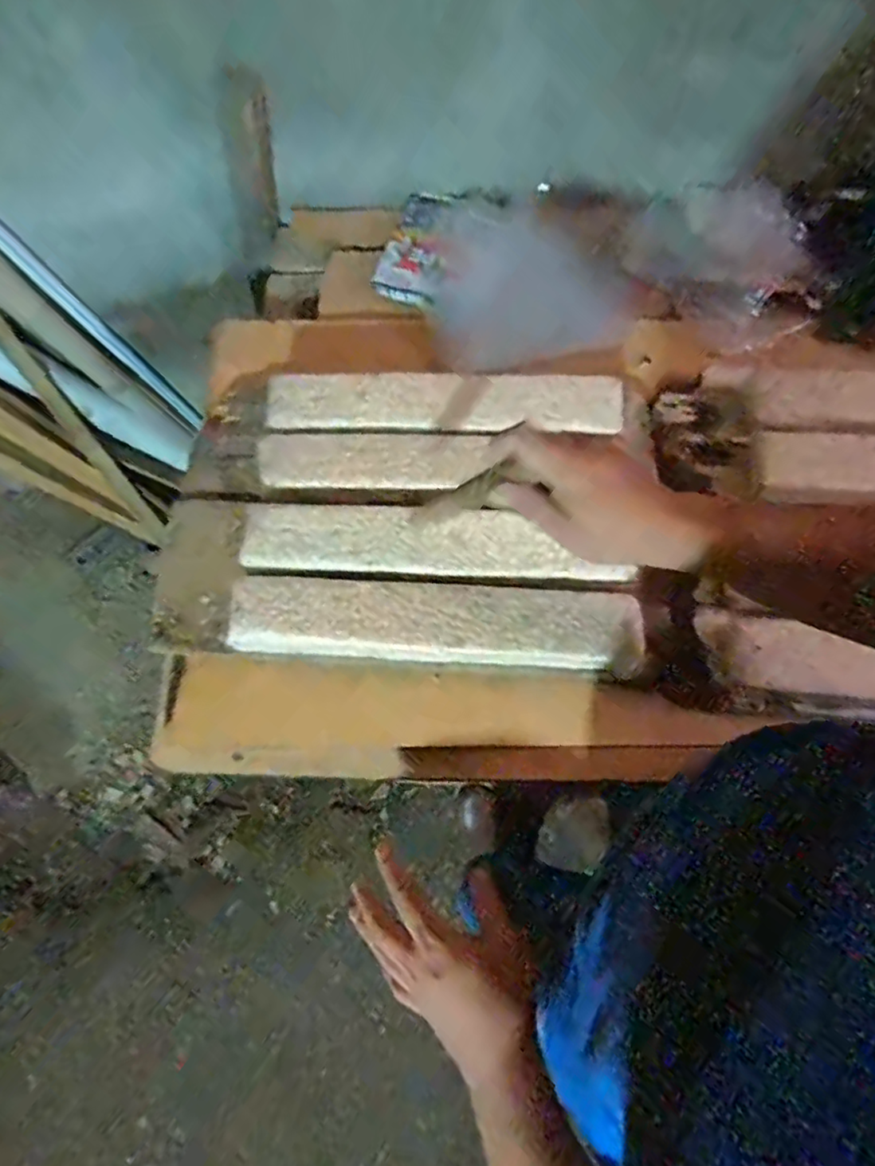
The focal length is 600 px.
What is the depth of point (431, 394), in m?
0.62
